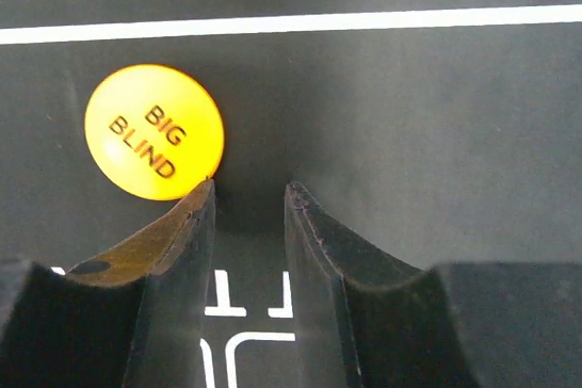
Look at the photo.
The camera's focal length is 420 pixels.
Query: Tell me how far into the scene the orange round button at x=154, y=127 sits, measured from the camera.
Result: roughly 0.144m
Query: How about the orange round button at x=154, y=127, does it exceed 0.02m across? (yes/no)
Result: yes
